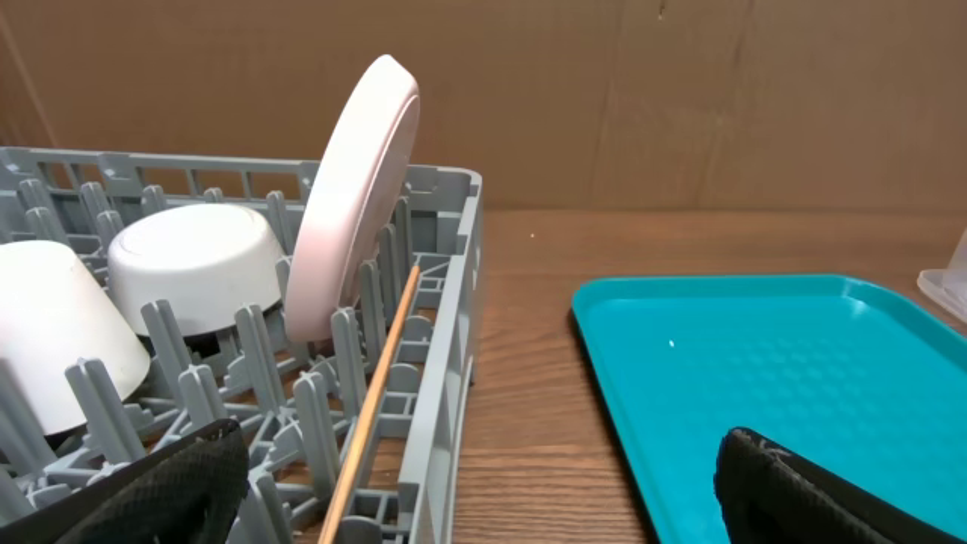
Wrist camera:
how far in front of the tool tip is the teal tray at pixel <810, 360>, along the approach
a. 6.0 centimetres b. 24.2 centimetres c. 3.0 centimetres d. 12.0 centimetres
b
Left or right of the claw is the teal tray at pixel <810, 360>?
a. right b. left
a
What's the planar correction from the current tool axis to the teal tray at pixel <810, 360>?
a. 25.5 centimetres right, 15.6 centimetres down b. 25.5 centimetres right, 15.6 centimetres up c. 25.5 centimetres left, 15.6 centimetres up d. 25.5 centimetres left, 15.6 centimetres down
a
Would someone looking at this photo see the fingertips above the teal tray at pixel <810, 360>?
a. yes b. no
b
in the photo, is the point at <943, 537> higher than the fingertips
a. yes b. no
b
